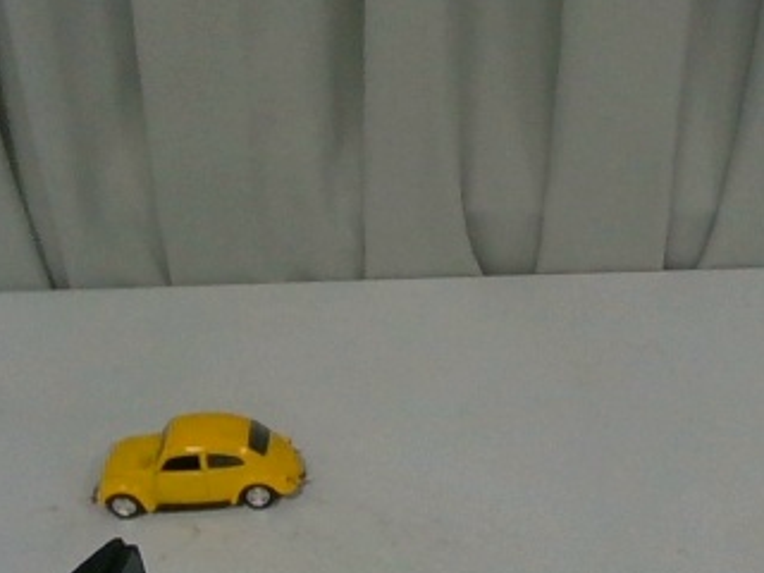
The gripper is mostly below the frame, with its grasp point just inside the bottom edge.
Forward distance along the tool axis, fingertips to the toy car seen at [201, 461]?
1: 60.4 centimetres
2: 14.4 centimetres
3: 29.4 centimetres

3: 29.4 centimetres

how much do we shift the wrist sideways to center the fingers on the toy car seen at [201, 461]
1: 11.1 centimetres to the right
2: 11.1 centimetres to the left

2: 11.1 centimetres to the left

